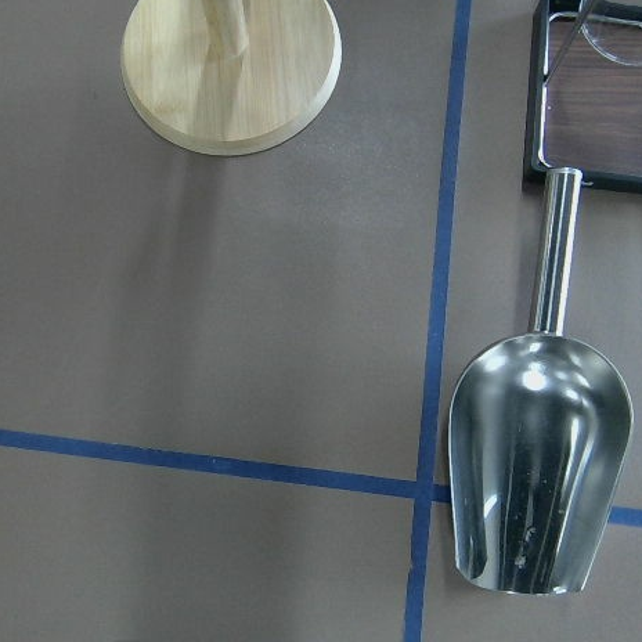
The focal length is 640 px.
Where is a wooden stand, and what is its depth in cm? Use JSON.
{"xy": [230, 60], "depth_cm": 43.2}
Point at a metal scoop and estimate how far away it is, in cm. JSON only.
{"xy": [540, 410], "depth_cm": 35.4}
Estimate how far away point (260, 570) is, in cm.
37.4
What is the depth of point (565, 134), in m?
0.417
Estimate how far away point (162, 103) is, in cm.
42.9
